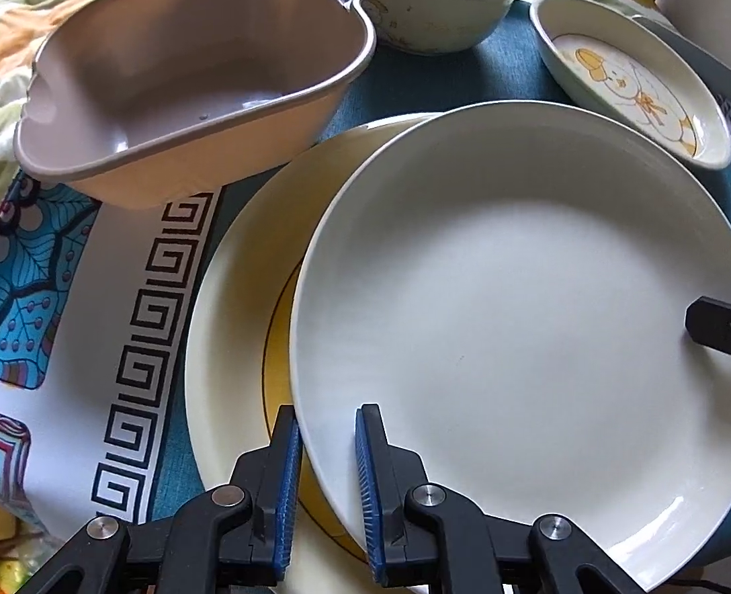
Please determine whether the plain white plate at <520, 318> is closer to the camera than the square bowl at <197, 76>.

yep

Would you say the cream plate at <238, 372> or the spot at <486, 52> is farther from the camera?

the spot at <486, 52>

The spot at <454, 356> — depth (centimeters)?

13.9 cm

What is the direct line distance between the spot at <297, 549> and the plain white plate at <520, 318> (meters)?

0.108 m

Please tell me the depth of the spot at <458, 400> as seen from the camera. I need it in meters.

0.134 m

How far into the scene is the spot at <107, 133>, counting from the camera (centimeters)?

17.7 cm

